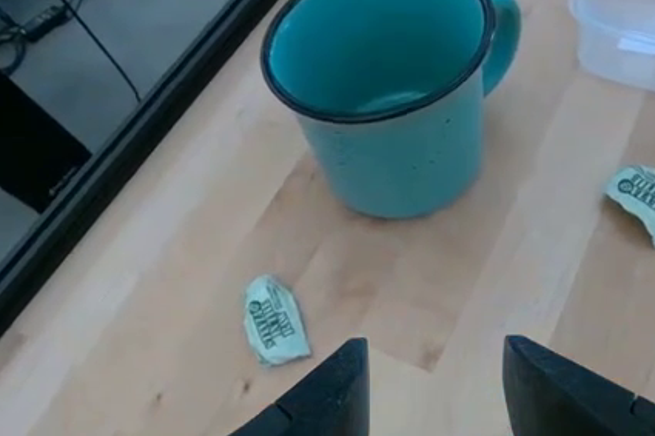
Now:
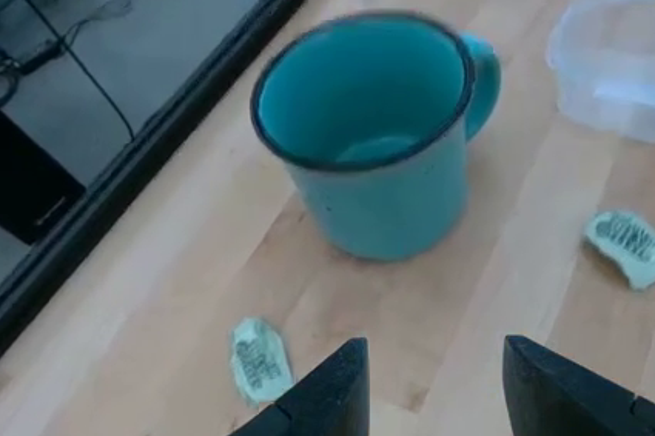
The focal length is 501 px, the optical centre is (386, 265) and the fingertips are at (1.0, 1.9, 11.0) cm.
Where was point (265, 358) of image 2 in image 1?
[278, 317]
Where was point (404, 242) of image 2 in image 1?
[420, 199]
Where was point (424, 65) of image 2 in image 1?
[442, 14]
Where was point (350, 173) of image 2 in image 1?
[364, 123]
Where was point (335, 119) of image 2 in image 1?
[347, 72]
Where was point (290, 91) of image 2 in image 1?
[301, 41]
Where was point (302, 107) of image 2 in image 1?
[314, 58]
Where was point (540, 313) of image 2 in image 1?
[558, 273]
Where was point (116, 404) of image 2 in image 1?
[130, 363]
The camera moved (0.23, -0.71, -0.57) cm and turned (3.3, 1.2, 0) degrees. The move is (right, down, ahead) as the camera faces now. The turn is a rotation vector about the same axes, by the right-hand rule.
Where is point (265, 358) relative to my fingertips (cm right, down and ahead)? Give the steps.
In image 1: (278, 317)
Lens distortion: small
Without the rotation = (278, 317) rotated by (-3.3, -1.2, 0) degrees = (266, 347)
Shift in y = 347 - 358 = -11 px
Pixels from centre = 347 - 265 = 82 px
Depth = (focal length · move down - pixels from centre · move ahead) / shift = (501 · (-0.71) - 82 · (-0.57)) / (-11) = (-355.71 - (-46.74)) / (-11) = -308.97 / (-11) = 28.1 cm
Right of the camera = (x - centre x) · depth / focal length = (265 - 386) · 28.1 / 501 = -6.8 cm
Down from the camera = (y - centre y) · depth / focal length = (358 - 265) · 28.1 / 501 = 5.2 cm
From the fingertips = (right, down, depth) - fingertips = (-6.8, 5.2, 28.1) - (1.0, 1.9, 11.0) = (-7.8, 3.3, 17.1) cm
If I closed now, would that point be between the fingertips? no
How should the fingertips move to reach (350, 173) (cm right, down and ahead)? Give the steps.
In image 1: (364, 123)
Lens distortion: small
Without the rotation = (364, 123) rotated by (-3.3, -1.2, 0) degrees = (354, 154)
Shift in y = 154 - 173 = -19 px
Pixels from centre = 154 - 265 = -111 px
Depth = (focal length · move down - pixels from centre · move ahead) / shift = (501 · (-0.71) - (-111) · (-0.57)) / (-19) = (-355.71 - 63.27) / (-19) = -418.98 / (-19) = 22.1 cm
Right of the camera = (x - centre x) · depth / focal length = (350 - 386) · 22.1 / 501 = -1.6 cm
Down from the camera = (y - centre y) · depth / focal length = (173 - 265) · 22.1 / 501 = -4.1 cm
From the fingertips = (right, down, depth) - fingertips = (-1.6, -4.1, 22.1) - (1.0, 1.9, 11.0) = (-2.6, -6.0, 11.1) cm
If I closed now, would that point be between the fingertips? no
